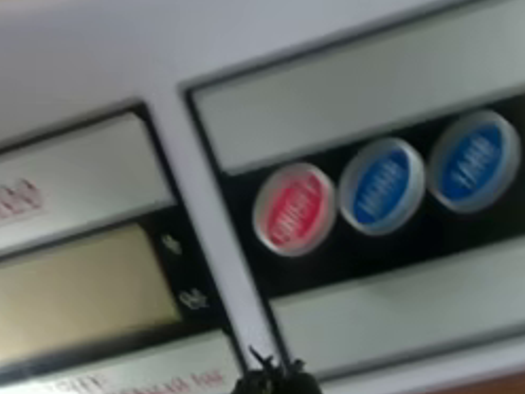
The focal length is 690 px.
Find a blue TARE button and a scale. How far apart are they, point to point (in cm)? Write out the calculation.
Blue TARE button: pixel (475, 155), depth ≈ 10.5 cm
Scale: pixel (316, 140), depth ≈ 10.7 cm
Offset in the image plane ≈ 2.4 cm
Depth offset = 10.7 − 10.5 = 0.2 cm
Total distance = √(offset in the image plane² + depth offset²) = √(2.4² + 0.2²) = 2.4 cm
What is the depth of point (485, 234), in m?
0.108
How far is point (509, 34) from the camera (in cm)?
10.0
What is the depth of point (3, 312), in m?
0.121
